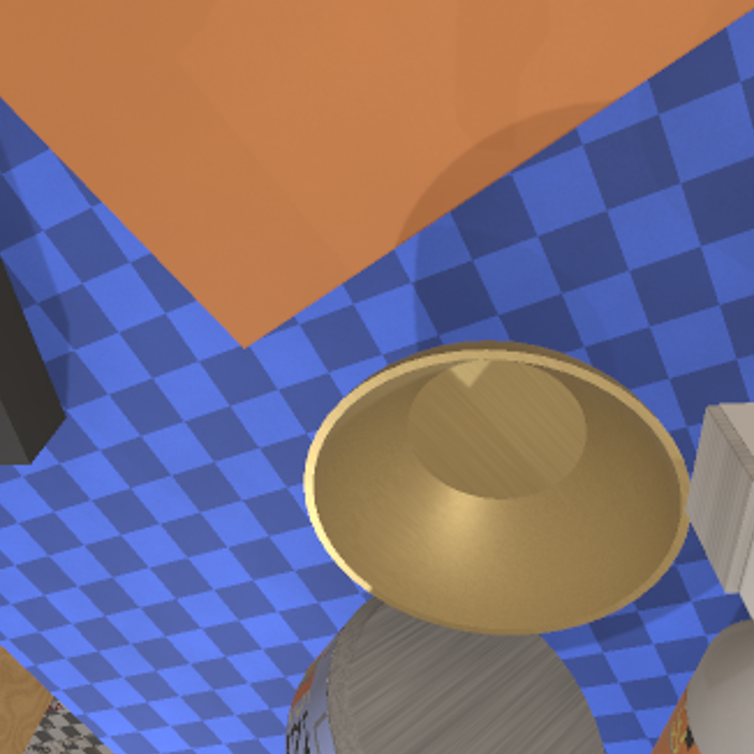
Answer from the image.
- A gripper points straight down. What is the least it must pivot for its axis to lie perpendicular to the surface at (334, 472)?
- 62 deg
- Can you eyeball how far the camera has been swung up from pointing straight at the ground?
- 36 deg
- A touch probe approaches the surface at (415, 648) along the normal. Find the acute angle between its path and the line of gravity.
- 90 deg
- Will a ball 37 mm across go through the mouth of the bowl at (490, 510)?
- Yes
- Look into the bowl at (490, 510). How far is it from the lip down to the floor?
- 28 mm
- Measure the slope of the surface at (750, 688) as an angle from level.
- 76 deg
